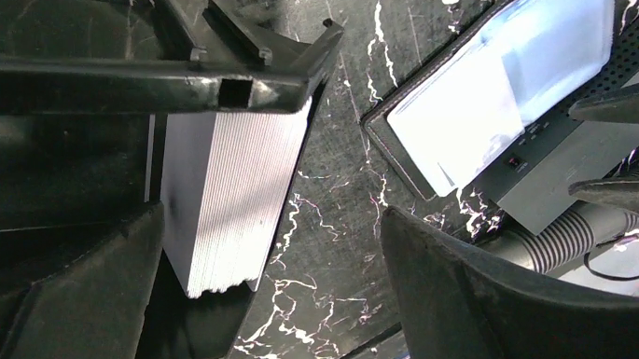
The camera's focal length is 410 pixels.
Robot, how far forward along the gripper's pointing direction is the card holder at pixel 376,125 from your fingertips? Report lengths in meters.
0.071 meters

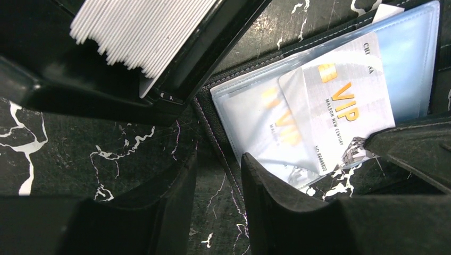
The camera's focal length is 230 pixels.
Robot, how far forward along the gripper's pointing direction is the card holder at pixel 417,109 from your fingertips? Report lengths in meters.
0.027 meters

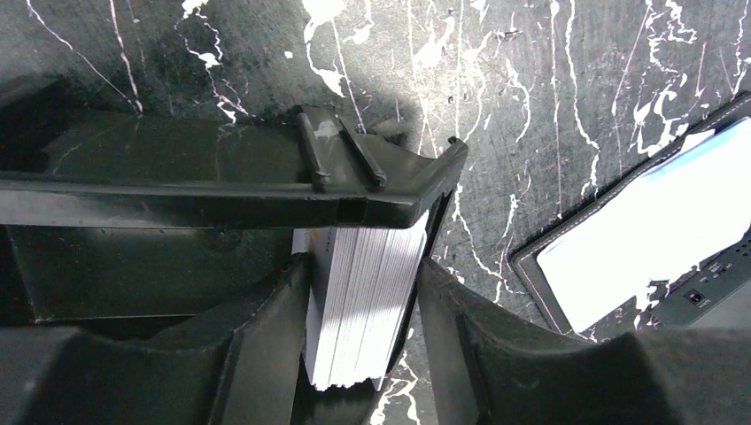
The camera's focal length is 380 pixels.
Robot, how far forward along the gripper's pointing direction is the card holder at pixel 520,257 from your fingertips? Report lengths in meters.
0.042 meters

